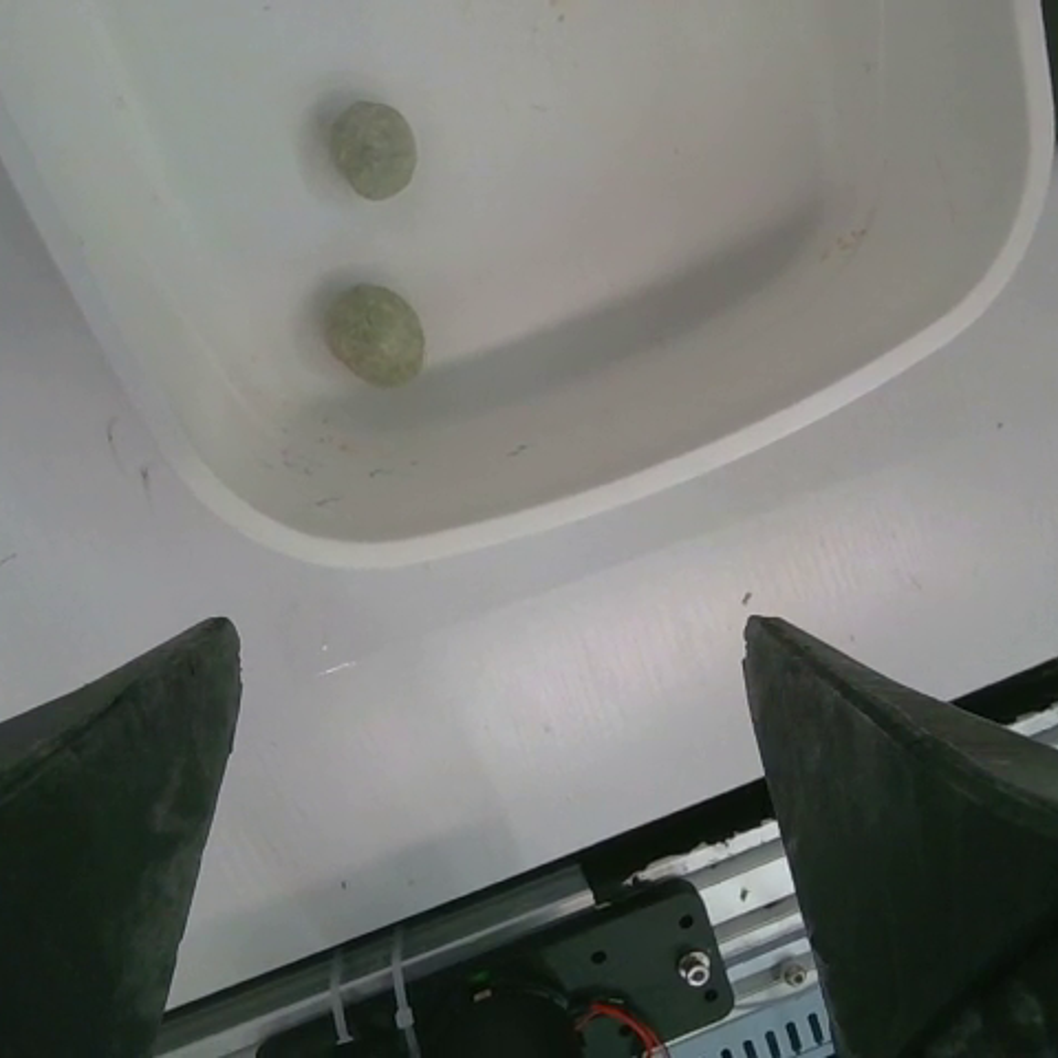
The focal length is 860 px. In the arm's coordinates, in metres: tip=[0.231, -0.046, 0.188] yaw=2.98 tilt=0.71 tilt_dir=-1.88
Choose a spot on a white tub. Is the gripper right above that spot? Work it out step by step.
White tub: pixel (688, 221)
Where the gripper would land: (450, 537)
Offset right in the image: about 0.094 m
Offset up in the image: about 0.100 m
Image right, in the arm's axes = (cos(yaw), sin(yaw)) = (cos(2.98), sin(2.98)) = (-0.987, 0.161)
Image up, in the arm's axes = (-sin(yaw), cos(yaw)) = (-0.161, -0.987)
Move = offset right * image right + offset up * image up = 0.094 * (-0.987, 0.161) + 0.100 * (-0.161, -0.987) = (-0.109, -0.084) m
Target = tip + move = (0.231, -0.046) + (-0.109, -0.084) = (0.122, -0.130) m
Length of the move = sqrt((-0.109)^2 + (-0.084)^2) = 0.138 m
Lined up (within 0.02 m)? 0.138 >= 0.02, so no
